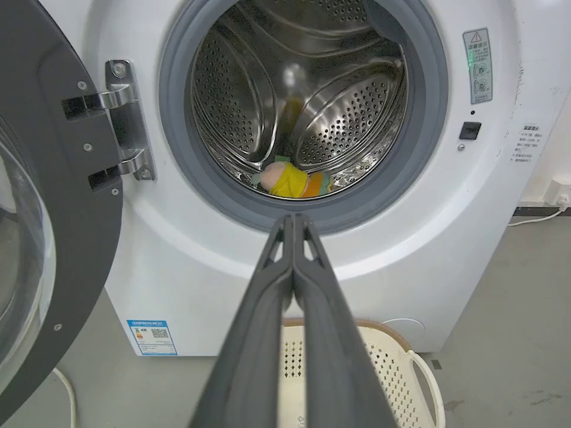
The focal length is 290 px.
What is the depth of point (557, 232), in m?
1.006
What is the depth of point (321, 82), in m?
0.689
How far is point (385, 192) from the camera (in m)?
0.405
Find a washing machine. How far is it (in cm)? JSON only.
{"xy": [458, 78], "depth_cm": 32.8}
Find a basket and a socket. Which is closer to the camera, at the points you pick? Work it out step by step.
Basket: at (394, 357), depth ≈ 48.8 cm
Socket: at (563, 186), depth ≈ 99.1 cm
Compare the depths: 48.8 < 99.1
Answer: basket
